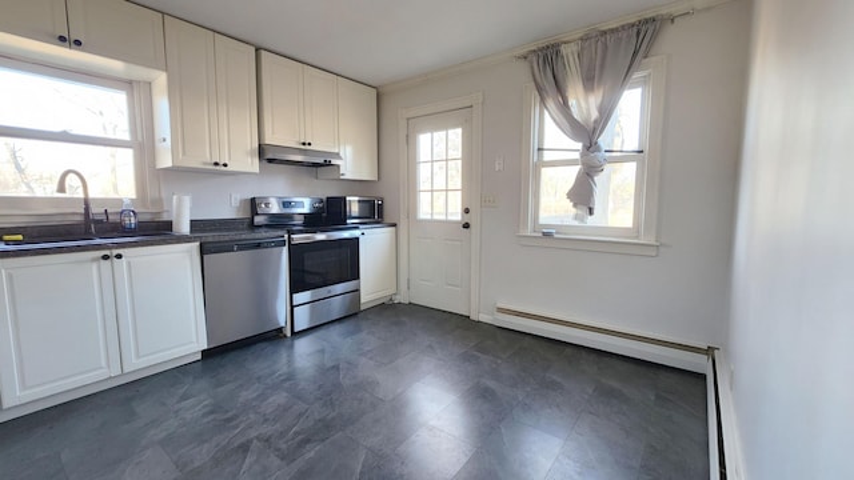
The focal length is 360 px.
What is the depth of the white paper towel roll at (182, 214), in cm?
270.3
